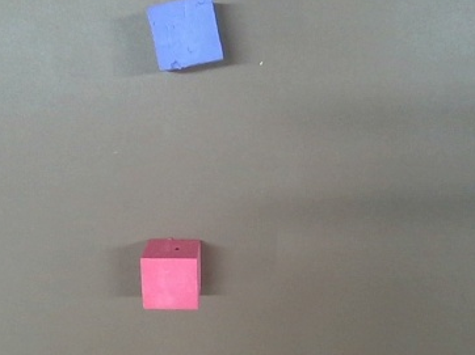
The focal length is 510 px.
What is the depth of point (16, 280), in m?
0.602
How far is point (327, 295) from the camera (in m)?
0.606
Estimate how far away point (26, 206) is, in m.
0.576
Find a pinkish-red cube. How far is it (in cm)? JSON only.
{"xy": [169, 261], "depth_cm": 53.3}
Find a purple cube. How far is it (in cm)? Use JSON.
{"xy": [184, 25], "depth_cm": 47.0}
